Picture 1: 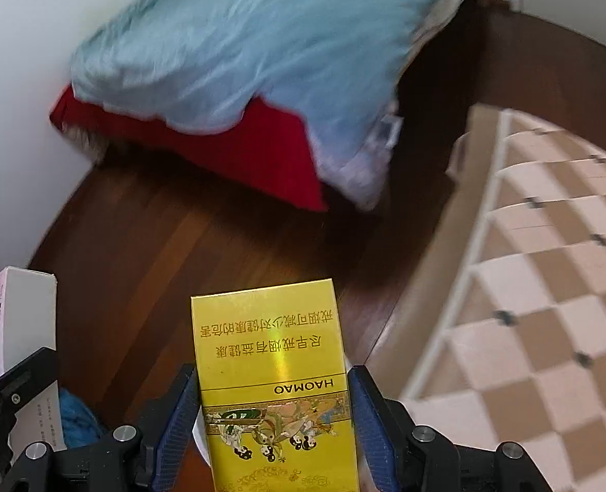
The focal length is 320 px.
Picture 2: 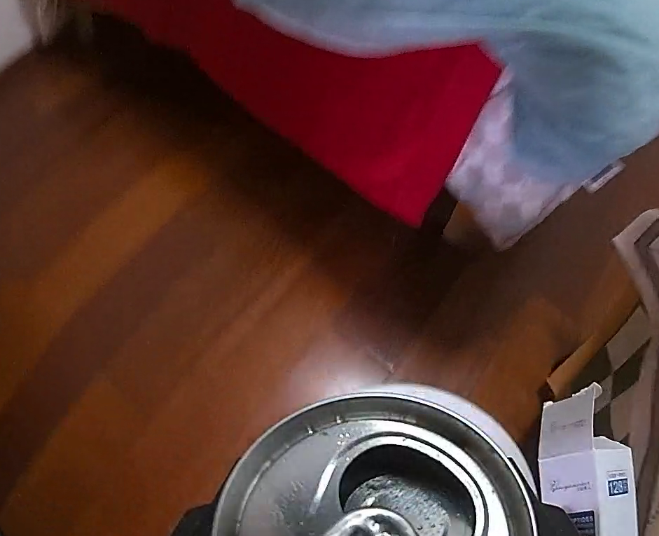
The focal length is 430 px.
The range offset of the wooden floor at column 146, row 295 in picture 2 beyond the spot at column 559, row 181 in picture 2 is 27 cm.
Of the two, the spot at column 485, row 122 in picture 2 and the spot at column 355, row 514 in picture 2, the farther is the spot at column 485, row 122 in picture 2.
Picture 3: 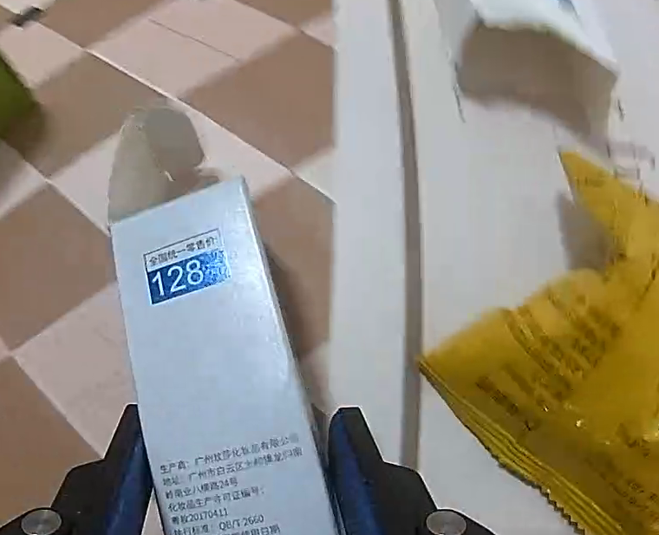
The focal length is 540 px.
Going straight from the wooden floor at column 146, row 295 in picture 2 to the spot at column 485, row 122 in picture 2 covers 57 cm.
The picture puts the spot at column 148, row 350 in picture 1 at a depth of 80 cm.
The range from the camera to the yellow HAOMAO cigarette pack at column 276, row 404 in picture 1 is 10 cm.
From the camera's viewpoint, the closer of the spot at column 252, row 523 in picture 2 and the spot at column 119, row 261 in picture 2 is the spot at column 252, row 523 in picture 2.
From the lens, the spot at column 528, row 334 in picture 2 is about 69 cm away.
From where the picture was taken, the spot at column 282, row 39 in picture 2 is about 59 cm away.
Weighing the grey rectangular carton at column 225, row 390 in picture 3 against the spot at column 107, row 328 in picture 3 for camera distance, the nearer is the grey rectangular carton at column 225, row 390 in picture 3.
